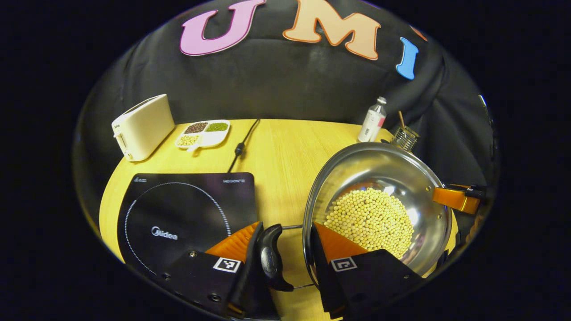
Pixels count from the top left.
In this image, the depth of point (273, 220) is roughly 22 cm.
In camera coordinates, the pot at (379, 196) has a depth of 20 cm.
In this image, the depth of the induction cooktop at (187, 209) is roughly 16 cm.
Point (391, 158) has a depth from the camera of 19 cm.
Of point (330, 167) and point (285, 56), the camera is farther from point (285, 56).
Along the camera's viewing axis, point (332, 198) is 19 cm out.
